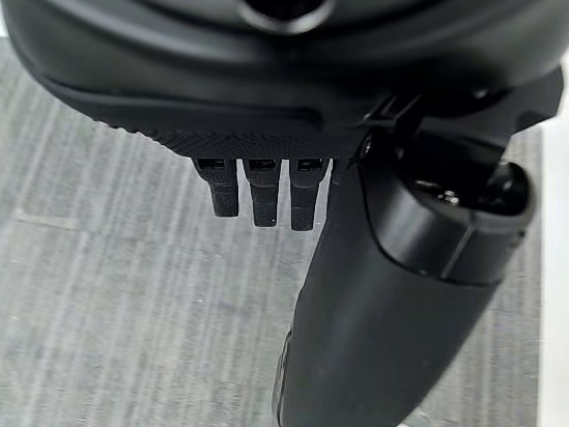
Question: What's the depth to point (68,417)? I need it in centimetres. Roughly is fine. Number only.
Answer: 54

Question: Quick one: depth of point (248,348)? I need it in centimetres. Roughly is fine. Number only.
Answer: 56

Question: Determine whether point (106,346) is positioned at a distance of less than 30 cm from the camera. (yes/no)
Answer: No

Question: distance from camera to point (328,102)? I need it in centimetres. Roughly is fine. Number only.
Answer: 6

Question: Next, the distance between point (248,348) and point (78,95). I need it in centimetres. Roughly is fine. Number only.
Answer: 57

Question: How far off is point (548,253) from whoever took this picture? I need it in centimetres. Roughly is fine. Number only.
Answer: 60

